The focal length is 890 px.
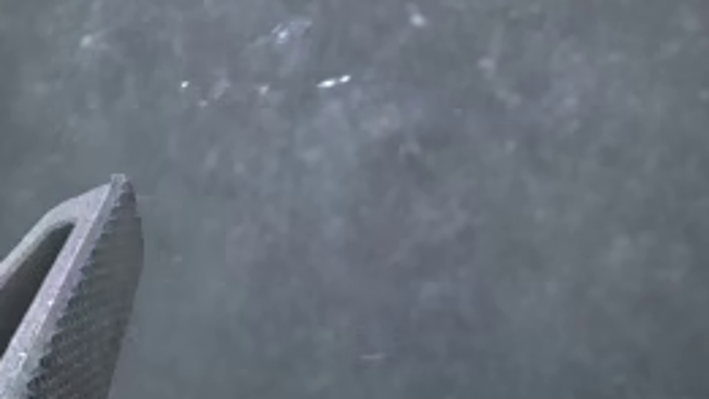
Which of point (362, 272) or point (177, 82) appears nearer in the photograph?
point (362, 272)

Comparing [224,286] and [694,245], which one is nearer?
[694,245]

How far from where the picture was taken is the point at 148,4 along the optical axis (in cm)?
35.0

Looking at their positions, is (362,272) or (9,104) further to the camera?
(9,104)

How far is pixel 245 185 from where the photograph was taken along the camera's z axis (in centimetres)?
29.8

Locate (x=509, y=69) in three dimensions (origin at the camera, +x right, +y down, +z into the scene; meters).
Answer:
(0.050, -0.042, 0.287)

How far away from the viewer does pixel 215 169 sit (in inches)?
12.01

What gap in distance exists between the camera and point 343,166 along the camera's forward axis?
0.951 feet

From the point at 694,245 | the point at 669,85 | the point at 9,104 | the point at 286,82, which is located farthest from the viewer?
the point at 9,104

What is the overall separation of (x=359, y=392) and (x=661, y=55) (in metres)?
0.139

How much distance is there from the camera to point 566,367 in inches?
9.41

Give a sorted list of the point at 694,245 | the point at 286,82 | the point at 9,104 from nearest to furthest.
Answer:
the point at 694,245, the point at 286,82, the point at 9,104

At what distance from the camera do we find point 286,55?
31.7cm

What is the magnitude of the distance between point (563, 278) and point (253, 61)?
13.8 cm

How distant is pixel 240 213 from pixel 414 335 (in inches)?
2.96

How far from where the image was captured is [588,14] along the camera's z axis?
28.7cm

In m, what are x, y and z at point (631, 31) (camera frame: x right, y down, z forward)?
(0.088, -0.053, 0.280)

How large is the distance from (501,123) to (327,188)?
59mm

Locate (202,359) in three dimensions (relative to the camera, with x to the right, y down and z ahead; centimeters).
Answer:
(-4.7, 5.0, 27.5)

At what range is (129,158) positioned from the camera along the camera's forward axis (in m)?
0.319

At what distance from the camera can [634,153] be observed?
0.858 ft

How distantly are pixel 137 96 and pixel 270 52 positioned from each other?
0.173 feet

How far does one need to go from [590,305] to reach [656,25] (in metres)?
0.095
